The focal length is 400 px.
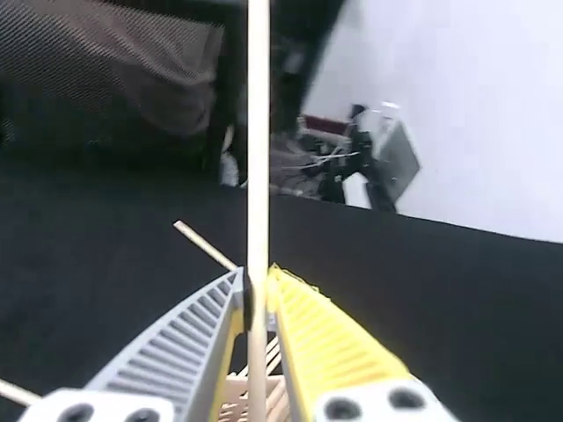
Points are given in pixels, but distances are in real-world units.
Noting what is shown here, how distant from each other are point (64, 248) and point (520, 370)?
1.835 feet

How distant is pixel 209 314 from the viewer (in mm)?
105

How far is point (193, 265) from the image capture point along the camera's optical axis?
18.70 inches

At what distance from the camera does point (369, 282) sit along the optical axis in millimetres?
529

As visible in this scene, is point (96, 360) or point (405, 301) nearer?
point (96, 360)

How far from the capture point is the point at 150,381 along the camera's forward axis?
81mm

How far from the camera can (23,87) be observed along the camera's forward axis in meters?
0.568

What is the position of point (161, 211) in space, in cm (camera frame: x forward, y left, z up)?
(51.8, 14.3, -0.7)

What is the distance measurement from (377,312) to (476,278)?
19.0 cm

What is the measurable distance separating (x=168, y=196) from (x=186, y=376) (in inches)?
18.67

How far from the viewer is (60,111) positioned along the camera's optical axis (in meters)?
0.598

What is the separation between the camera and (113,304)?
0.418 m

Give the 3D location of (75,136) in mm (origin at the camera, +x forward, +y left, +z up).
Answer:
(631, 309, 109)

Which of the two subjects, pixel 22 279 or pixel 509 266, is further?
pixel 509 266

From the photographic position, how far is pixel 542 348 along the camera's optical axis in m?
0.525

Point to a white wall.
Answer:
(475,98)

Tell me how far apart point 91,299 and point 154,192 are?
0.170 meters

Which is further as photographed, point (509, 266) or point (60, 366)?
point (509, 266)
